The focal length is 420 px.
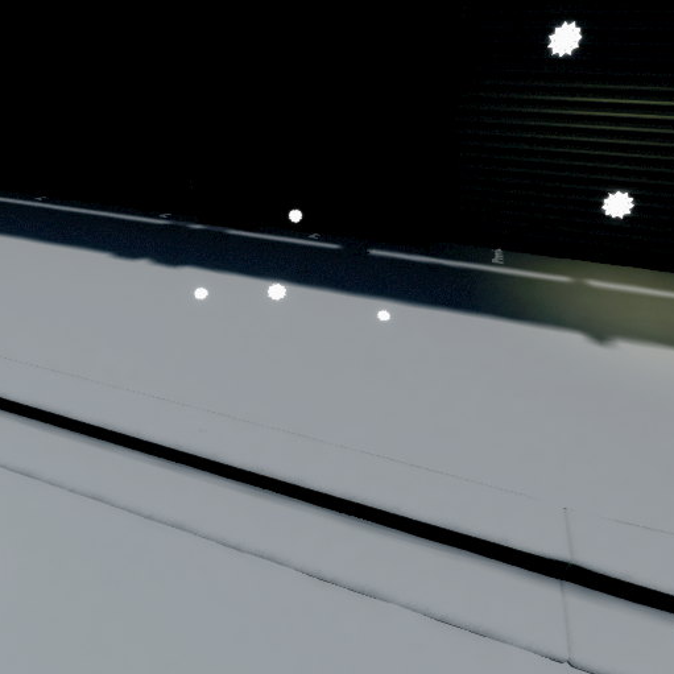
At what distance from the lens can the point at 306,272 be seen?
17.1ft

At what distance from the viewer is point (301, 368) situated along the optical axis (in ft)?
12.3

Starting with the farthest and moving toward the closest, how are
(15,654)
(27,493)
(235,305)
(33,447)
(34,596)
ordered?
(235,305)
(33,447)
(27,493)
(34,596)
(15,654)

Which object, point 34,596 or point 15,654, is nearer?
point 15,654

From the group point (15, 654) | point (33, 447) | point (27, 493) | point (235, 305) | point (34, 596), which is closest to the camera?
point (15, 654)

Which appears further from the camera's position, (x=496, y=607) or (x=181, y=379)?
(x=181, y=379)

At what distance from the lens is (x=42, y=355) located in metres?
3.86

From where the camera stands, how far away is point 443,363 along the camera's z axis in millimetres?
3846

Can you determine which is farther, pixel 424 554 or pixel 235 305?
pixel 235 305

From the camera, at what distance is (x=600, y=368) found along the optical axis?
12.6 feet

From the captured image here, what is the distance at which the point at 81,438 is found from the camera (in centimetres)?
336

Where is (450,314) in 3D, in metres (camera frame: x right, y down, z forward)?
(1.20, -0.25, 4.48)

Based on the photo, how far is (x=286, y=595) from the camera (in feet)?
8.51

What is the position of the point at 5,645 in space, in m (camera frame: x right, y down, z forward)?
(-1.77, 1.64, 2.37)

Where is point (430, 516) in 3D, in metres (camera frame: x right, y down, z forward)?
(0.57, 1.09, 2.68)

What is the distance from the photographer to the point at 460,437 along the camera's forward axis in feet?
10.5

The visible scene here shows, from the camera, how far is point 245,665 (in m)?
2.33

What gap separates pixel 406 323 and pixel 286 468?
2.06 meters

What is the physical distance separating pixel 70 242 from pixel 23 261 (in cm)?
68

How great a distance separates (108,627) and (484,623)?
2065 mm

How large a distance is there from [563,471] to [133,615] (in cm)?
281

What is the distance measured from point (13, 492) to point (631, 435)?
14.8 feet

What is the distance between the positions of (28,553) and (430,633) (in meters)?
2.49
